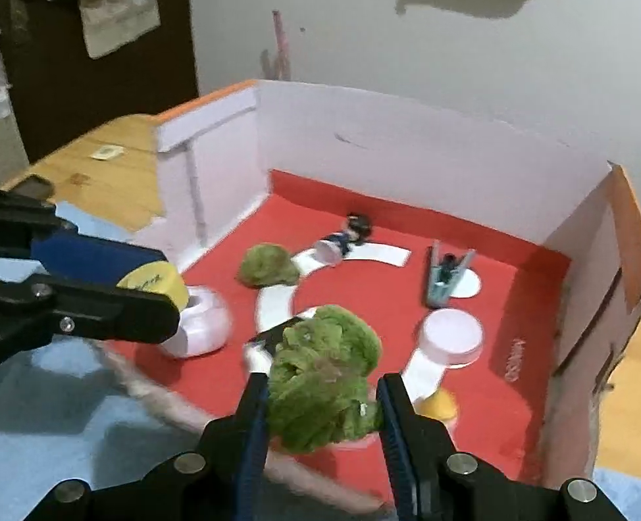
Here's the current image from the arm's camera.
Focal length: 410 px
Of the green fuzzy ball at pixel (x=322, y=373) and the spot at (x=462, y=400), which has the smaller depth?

green fuzzy ball at pixel (x=322, y=373)

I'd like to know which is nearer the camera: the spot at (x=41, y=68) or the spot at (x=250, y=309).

spot at (x=250, y=309)

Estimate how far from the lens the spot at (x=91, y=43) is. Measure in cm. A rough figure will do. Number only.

103

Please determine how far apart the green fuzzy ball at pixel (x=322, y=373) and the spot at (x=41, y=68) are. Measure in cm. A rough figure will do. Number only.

133

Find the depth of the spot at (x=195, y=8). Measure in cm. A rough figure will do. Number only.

135

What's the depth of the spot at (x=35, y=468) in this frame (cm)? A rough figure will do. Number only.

16

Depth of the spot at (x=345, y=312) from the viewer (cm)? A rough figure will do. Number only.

12

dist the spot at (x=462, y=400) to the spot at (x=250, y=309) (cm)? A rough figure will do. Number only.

14

